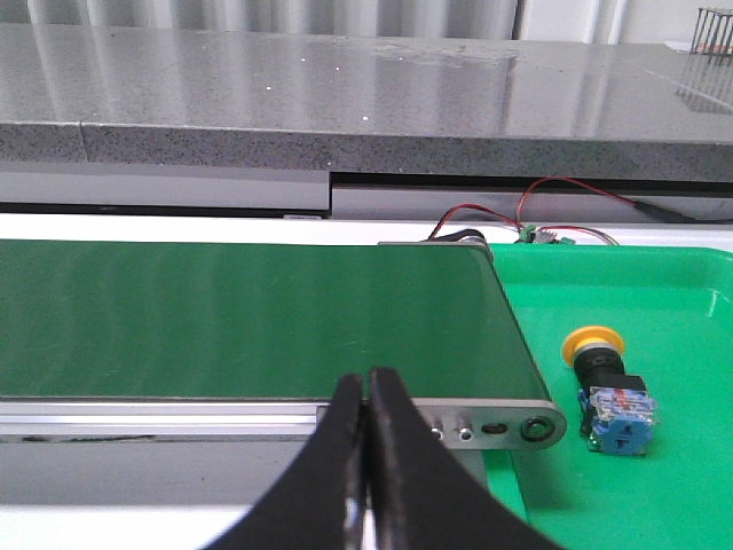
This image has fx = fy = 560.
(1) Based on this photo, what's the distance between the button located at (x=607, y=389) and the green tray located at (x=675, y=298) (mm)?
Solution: 189 mm
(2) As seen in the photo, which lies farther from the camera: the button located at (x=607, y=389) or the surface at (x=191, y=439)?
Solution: The button located at (x=607, y=389)
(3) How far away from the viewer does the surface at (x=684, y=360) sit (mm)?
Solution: 397 mm
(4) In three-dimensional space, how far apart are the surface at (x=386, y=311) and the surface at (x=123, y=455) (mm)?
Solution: 152 mm
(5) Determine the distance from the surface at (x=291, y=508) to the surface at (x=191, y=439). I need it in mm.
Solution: 216 mm
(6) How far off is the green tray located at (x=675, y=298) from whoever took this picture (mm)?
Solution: 467 mm
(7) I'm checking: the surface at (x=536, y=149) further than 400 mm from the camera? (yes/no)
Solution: Yes
